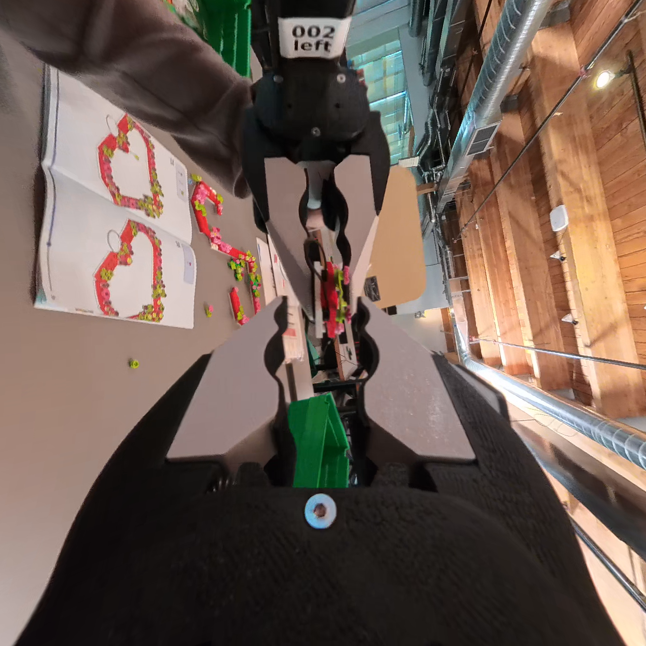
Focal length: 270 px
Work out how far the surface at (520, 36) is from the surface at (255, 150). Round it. 409cm
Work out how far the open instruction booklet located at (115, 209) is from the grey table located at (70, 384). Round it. 18cm
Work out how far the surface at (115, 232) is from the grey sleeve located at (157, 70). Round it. 15cm
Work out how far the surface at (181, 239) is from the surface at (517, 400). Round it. 529cm
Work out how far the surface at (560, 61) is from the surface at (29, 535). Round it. 497cm
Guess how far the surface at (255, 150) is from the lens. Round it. 17cm
